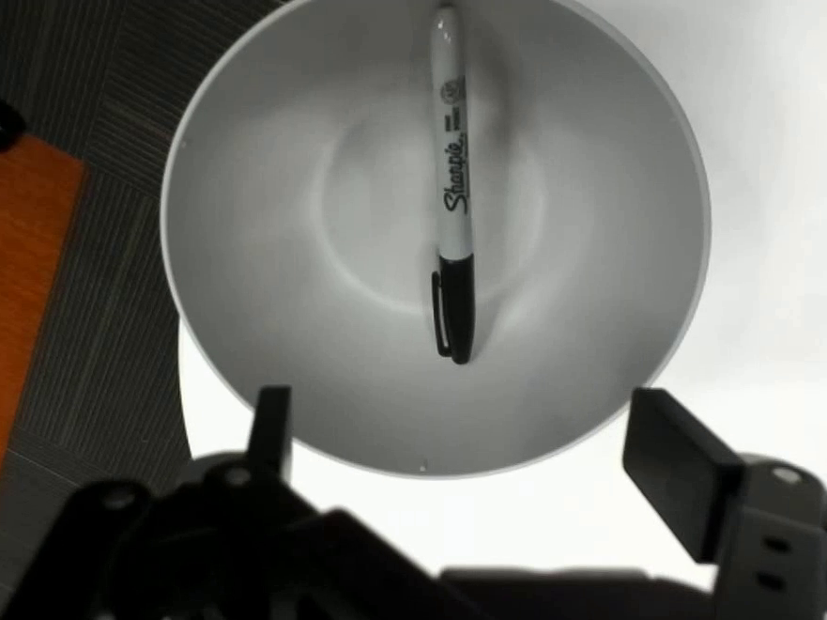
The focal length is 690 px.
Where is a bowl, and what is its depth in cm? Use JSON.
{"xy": [248, 235], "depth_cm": 26.4}
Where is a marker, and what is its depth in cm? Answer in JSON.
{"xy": [457, 221], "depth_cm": 24.9}
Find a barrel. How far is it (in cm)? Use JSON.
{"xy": [449, 113], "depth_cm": 23.0}
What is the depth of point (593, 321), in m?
0.254
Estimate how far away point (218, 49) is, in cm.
99.0
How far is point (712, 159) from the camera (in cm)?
25.0
